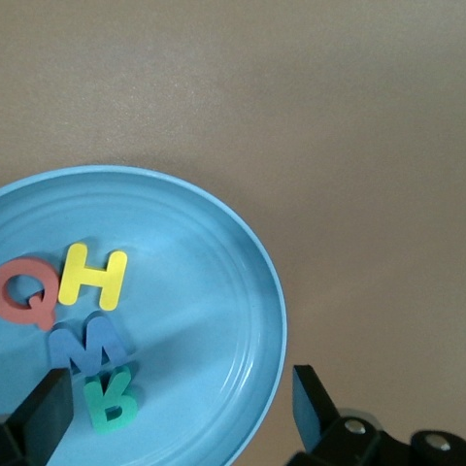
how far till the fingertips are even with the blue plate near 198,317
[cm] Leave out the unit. 5.5
